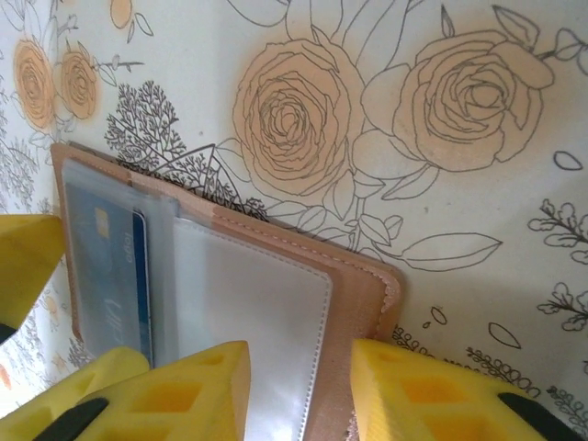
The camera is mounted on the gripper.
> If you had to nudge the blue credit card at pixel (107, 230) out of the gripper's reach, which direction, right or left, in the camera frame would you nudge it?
left
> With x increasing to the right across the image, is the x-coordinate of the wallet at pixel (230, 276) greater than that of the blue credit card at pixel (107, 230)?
yes
